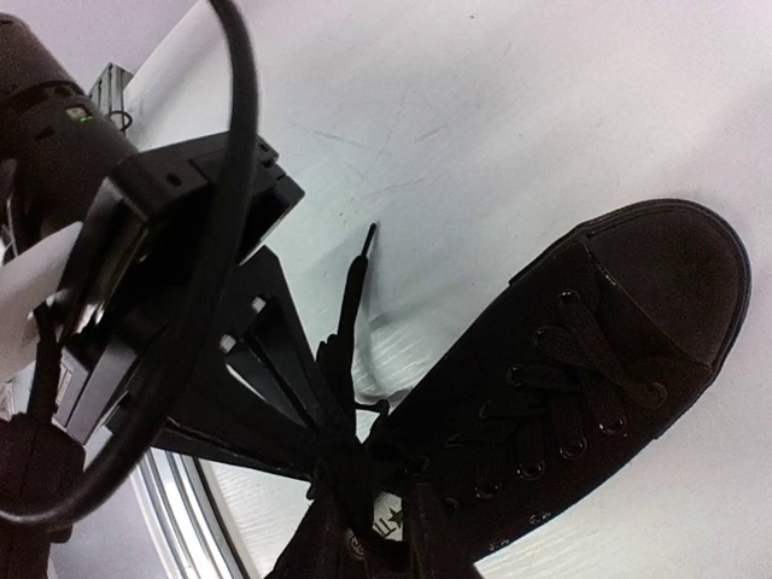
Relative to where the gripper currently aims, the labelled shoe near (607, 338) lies 3.1in right and 0.6in up.
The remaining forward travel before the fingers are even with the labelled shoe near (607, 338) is 1.8in.
